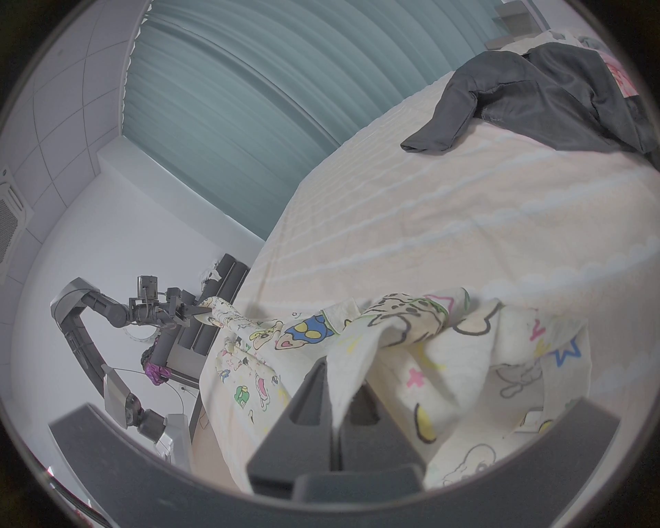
### Tell me: the point at column 340, row 288 or the point at column 186, row 340, which is nearer the camera?
point at column 340, row 288

### What's the distance from my viewpoint to the point at column 209, row 375? Measure in cm. Number only.
48

### which of the point at column 251, row 224 and the point at column 181, row 252 does the camera see from farther away
point at column 251, row 224

### In terms of distance to the camera, which is greater: the point at column 190, row 150 or the point at column 224, row 218?
point at column 224, row 218

